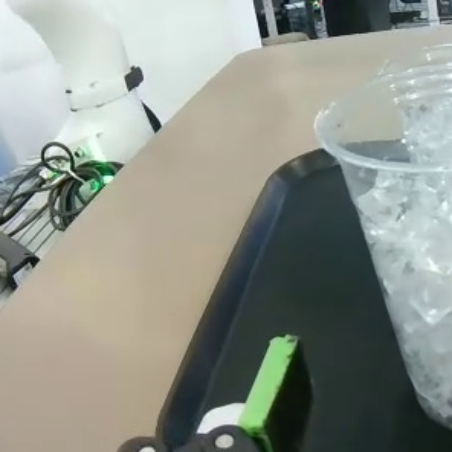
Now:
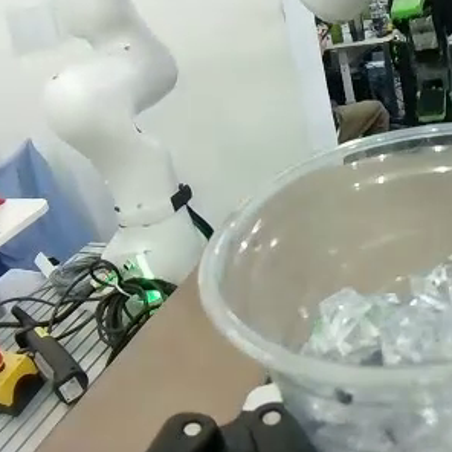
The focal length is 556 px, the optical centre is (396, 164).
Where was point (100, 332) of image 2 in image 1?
[52, 221]
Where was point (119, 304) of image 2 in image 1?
[72, 190]
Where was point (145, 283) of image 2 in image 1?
[98, 165]
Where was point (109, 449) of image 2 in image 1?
[88, 284]
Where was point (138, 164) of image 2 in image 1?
[93, 40]
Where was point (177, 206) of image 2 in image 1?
[130, 87]
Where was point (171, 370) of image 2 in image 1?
[150, 206]
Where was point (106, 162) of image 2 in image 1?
[60, 39]
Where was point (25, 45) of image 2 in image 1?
out of view
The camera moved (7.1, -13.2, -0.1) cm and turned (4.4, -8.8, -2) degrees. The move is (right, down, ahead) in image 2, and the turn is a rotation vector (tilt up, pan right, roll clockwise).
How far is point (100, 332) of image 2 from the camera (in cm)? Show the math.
Match in image 1: (52, 221)
Lens distortion: too large to triangulate
Depth by eye ≈ 72.4 cm
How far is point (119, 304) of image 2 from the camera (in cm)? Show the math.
Match in image 1: (72, 190)
Lens distortion: too large to triangulate
Depth by eye ≈ 75.6 cm
